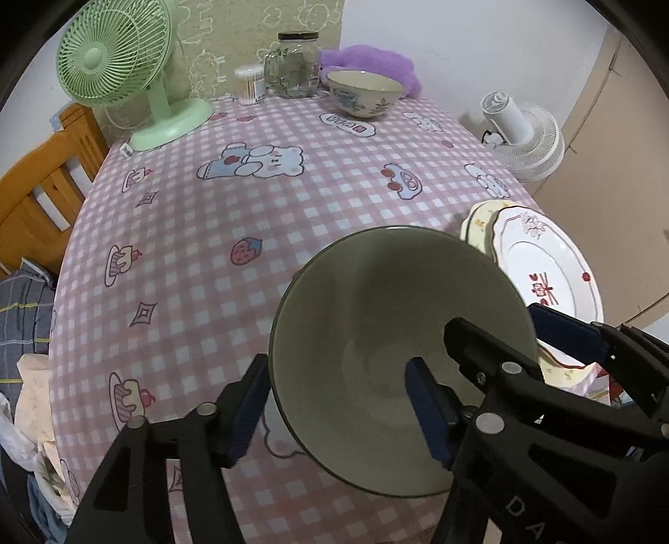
**Work out how far point column 199, row 422 is from point column 389, row 464. Give it in centimetres. Use a full sentence.**
The real-world distance between point column 199, row 422 and point column 389, row 464 is approximately 8.0 cm.

**From the camera, how far is point column 225, row 367? Give it in centimetres. Use a full sentence.**
By my estimate, point column 225, row 367 is 17.1 cm from the camera.

**Which is further off, point column 399, row 410 or point column 199, row 422? Use a full sentence.**
Measured from the camera, the farther of point column 399, row 410 and point column 199, row 422 is point column 399, row 410.

**How much farther off is point column 556, row 305 than point column 389, row 464? Give it in centimetres. Use a full sentence.**
With point column 389, row 464 set to zero depth, point column 556, row 305 sits at 10.1 cm.

